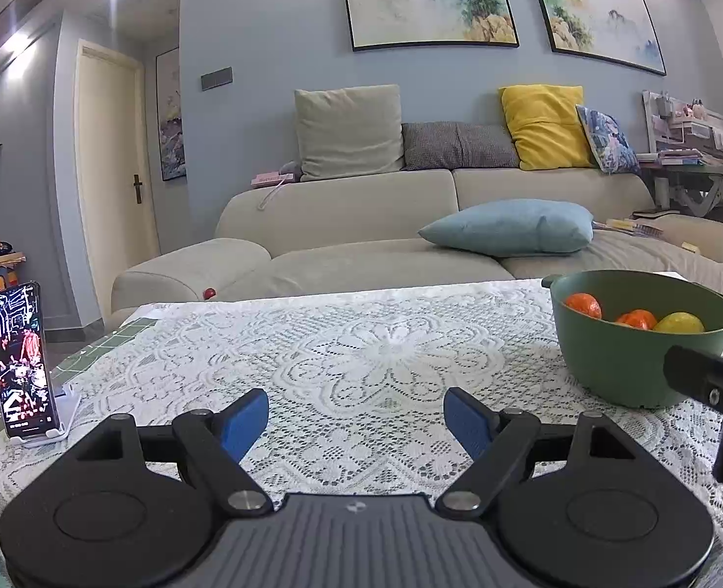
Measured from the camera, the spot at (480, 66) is 1.4 metres away.
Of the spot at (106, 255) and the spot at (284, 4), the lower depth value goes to the spot at (284, 4).
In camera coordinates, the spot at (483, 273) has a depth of 0.8 metres.
